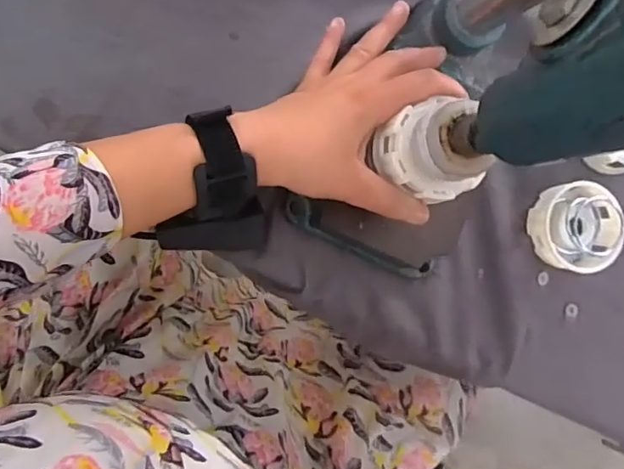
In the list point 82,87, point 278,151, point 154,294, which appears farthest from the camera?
point 154,294

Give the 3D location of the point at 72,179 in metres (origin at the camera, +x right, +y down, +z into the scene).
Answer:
(-0.127, -0.029, 0.250)

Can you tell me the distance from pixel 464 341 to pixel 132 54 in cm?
32.5

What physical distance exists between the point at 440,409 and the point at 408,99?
0.387 metres

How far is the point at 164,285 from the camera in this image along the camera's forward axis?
20.78 inches

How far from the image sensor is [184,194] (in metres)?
0.282

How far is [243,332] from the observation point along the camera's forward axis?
1.970ft

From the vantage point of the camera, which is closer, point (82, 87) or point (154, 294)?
point (82, 87)

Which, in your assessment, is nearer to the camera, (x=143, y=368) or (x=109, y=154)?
(x=109, y=154)

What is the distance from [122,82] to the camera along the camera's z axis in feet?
1.128

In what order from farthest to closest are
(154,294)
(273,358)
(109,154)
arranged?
(273,358)
(154,294)
(109,154)

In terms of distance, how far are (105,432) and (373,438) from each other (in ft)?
1.111

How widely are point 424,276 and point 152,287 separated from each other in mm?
264

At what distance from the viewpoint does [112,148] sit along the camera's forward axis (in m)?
0.265

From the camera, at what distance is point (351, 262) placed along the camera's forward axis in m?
0.397

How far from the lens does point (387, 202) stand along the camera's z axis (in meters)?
0.328

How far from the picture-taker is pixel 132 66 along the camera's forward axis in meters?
0.345

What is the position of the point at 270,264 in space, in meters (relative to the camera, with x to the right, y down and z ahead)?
(-0.034, 0.021, 0.384)

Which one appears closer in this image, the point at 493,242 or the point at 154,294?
the point at 493,242

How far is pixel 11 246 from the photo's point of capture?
0.235 metres

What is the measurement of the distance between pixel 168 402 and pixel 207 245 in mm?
149

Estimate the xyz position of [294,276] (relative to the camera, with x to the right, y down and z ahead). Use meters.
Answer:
(-0.017, 0.030, 0.388)

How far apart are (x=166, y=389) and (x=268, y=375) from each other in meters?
0.131
